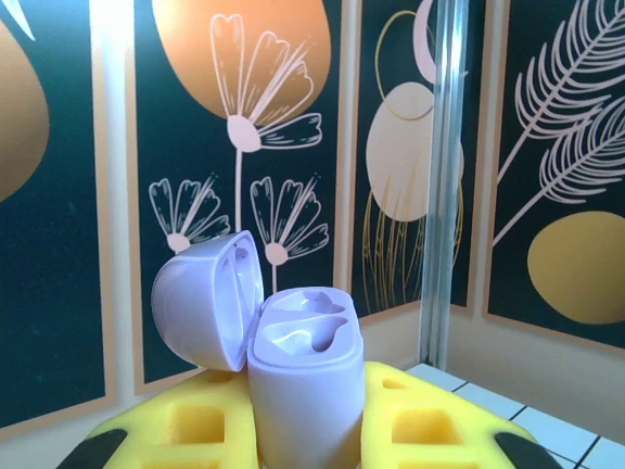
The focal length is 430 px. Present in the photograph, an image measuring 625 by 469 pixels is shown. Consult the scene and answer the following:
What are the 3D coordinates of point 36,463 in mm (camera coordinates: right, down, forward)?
(-282, 233, 432)

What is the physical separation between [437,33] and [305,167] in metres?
0.41

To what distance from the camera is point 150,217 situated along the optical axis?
18.91 inches

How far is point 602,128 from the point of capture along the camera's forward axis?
64.8cm

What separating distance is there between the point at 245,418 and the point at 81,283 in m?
0.44

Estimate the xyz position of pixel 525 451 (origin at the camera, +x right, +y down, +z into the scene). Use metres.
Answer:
(0.030, 0.031, 0.061)

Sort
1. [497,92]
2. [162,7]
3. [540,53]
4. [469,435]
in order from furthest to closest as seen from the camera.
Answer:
[497,92] > [540,53] > [162,7] > [469,435]

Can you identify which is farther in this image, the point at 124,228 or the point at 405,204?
the point at 405,204

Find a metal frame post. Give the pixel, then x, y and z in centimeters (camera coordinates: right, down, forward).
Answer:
(443, 161), at (25.1, -14.1, 82.6)

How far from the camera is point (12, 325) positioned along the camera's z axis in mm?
404

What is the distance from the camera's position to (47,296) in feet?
1.38

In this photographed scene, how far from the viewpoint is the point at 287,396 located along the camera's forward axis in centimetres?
6.8

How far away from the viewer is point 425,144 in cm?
81.8

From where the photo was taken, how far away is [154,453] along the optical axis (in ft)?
0.20

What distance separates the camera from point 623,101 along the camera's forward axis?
62.6 centimetres

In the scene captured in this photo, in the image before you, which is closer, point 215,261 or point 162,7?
point 215,261

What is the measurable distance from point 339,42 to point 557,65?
1.169ft

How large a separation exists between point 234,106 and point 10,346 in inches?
13.97

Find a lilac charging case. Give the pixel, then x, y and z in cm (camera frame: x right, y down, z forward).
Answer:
[307, 400], at (-0.1, 2.6, 6.8)
